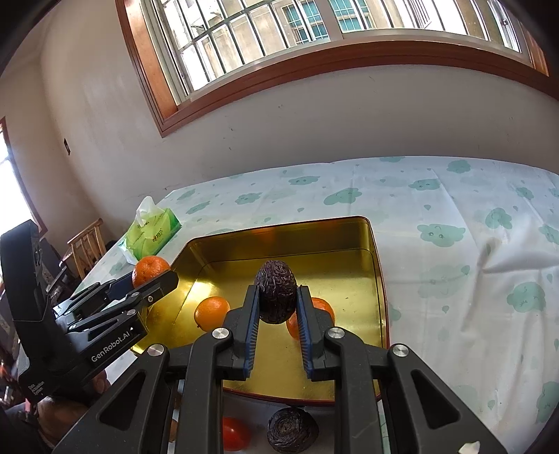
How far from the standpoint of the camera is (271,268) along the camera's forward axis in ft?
0.404

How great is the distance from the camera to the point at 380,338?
155 millimetres

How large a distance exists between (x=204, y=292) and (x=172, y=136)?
2.578 ft

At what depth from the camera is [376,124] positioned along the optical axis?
0.467 meters

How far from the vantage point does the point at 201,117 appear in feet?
2.147

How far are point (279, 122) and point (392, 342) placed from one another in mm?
616

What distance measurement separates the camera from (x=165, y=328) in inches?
8.73

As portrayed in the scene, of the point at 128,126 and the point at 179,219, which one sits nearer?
the point at 179,219

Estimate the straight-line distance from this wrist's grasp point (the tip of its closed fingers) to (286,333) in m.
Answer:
0.084

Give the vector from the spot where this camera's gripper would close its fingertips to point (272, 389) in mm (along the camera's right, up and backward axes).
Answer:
(-7, -93, -21)

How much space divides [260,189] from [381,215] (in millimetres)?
282

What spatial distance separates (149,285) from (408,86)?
0.630 meters

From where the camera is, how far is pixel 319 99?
486 mm

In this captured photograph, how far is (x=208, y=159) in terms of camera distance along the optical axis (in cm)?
77.0

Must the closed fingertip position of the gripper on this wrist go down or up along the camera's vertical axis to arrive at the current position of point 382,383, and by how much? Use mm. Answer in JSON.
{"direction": "down", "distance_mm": 19}

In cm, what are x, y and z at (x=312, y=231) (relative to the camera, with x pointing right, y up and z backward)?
(3.8, 0.8, -24.2)

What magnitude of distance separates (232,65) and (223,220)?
0.745m

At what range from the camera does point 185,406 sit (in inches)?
1.64

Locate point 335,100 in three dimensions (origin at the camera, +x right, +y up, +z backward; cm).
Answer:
(14.9, 36.3, -47.2)

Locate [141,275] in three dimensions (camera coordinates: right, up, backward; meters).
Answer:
(-0.126, -0.034, -0.166)

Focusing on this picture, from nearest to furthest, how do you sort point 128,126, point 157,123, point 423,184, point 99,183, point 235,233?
1. point 235,233
2. point 423,184
3. point 157,123
4. point 128,126
5. point 99,183

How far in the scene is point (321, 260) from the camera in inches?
9.90

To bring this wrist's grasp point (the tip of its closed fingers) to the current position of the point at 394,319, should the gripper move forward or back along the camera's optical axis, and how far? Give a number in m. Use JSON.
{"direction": "forward", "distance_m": 0.036}

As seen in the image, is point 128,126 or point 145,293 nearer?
point 145,293

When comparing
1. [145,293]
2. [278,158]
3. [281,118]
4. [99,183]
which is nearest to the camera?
[145,293]

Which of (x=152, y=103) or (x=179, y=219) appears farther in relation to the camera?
(x=152, y=103)

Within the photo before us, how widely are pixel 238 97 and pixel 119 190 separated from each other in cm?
126.2
